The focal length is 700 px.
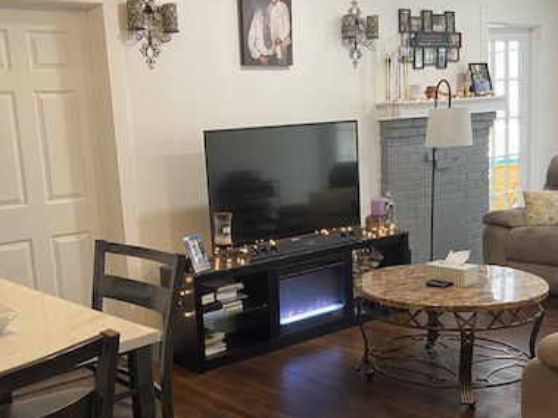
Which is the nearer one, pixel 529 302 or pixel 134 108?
pixel 529 302

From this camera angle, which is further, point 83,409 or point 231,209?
point 231,209

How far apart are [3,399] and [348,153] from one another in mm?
3160

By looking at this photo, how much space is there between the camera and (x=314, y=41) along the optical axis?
4.90m

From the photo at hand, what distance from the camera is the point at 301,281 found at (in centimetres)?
444

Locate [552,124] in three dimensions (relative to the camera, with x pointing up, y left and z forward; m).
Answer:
(0.81, -2.65, 7.12)

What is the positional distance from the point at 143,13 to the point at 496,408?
9.04 feet

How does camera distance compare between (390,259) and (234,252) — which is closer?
(234,252)

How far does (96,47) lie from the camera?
3.89 metres

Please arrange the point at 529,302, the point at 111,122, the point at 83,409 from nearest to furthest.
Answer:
the point at 83,409 → the point at 529,302 → the point at 111,122

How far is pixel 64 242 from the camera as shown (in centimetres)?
385

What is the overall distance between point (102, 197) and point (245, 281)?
0.99 metres

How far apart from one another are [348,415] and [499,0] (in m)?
4.46

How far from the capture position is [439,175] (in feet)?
18.8

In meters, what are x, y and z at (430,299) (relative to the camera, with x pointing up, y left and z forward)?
(-0.42, -0.69, 3.25)

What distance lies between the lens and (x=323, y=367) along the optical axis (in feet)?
12.7

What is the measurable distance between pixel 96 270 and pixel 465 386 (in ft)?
6.39

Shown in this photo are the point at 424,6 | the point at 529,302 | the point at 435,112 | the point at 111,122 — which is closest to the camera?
the point at 529,302

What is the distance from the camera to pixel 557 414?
2.37 meters

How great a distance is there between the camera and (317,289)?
456 cm

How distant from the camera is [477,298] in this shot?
3.24m

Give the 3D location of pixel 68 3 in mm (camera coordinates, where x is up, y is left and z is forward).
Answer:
(1088, 1120, 3721)

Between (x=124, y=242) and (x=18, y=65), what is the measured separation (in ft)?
3.59
